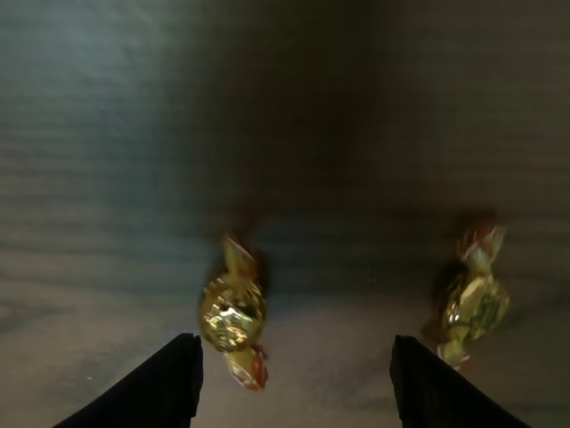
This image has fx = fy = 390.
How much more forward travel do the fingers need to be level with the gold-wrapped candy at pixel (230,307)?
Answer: About 14 mm, forward only.
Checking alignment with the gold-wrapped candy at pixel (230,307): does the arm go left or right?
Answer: Hmm, left.
